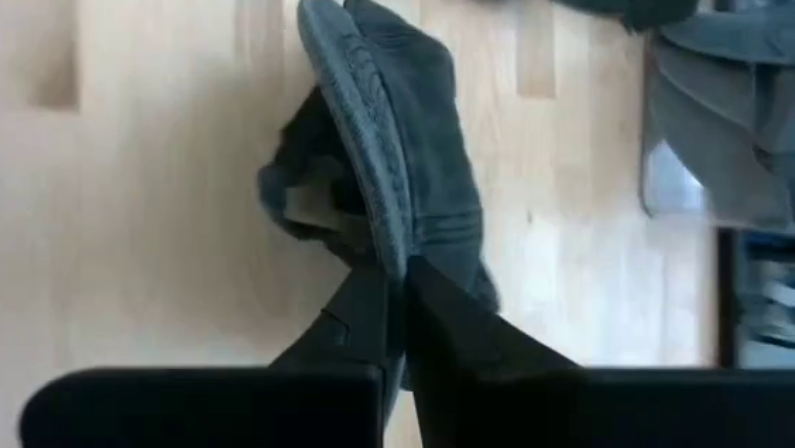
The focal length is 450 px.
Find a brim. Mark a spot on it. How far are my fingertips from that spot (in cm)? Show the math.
Where the fingertips would meet: pixel (388, 275), depth ≈ 10.9 cm
Brim: pixel (708, 142), depth ≈ 38.7 cm
Forward = object depth - fingertip depth = 38.7 - 10.9 = 27.8 cm
Right of the fingertips ≈ 30.4 cm
Down from the fingertips ≈ -6.7 cm
Distance = √(forward² + right² + down²) = √(27.8² + 30.4² + (-6.7)²) = 41.7 cm
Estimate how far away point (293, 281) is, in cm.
23.2
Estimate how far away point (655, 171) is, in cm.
42.3
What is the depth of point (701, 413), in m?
0.033
